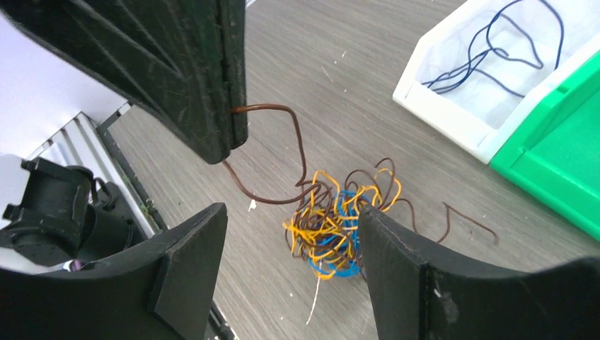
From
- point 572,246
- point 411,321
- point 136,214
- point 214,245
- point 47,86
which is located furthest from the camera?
point 47,86

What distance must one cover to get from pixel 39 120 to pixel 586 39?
774 mm

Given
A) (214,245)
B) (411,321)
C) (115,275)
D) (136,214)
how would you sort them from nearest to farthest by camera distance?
(115,275), (411,321), (214,245), (136,214)

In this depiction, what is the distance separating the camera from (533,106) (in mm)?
239

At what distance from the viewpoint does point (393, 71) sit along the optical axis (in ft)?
1.282

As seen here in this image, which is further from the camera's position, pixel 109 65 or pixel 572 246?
pixel 572 246

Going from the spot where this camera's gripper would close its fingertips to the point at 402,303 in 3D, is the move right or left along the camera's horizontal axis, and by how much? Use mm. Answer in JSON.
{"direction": "right", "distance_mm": 34}

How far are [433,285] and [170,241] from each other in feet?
0.247

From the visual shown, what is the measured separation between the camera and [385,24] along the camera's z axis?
433 mm

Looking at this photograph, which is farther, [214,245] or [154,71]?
[214,245]

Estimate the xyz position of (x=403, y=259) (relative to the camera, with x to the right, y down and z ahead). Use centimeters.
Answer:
(3.1, 2.4, 8.7)

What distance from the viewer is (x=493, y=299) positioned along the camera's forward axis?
4.9 cm

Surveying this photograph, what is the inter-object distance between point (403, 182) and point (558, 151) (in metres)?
0.142

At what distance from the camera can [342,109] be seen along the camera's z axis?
38.9 cm

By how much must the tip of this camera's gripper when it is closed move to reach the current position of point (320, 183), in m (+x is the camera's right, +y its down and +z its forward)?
(0.030, -0.008, 0.194)

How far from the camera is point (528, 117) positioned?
24.3 centimetres

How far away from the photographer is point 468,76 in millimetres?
351

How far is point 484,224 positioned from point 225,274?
0.873ft

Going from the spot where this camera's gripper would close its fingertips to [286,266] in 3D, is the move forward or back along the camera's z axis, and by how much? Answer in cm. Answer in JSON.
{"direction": "forward", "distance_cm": 17.1}

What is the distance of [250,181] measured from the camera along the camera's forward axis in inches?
15.04

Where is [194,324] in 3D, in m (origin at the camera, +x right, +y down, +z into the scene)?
(-0.035, 0.052, 0.104)

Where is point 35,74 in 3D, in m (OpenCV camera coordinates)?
(-0.425, -0.162, 0.492)

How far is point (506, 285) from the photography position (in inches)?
1.78

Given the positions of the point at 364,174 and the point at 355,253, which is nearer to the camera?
the point at 355,253

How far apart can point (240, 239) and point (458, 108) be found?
0.265 m

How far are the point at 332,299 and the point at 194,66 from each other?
26.1cm

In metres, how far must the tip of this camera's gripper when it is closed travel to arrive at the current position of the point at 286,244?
0.190
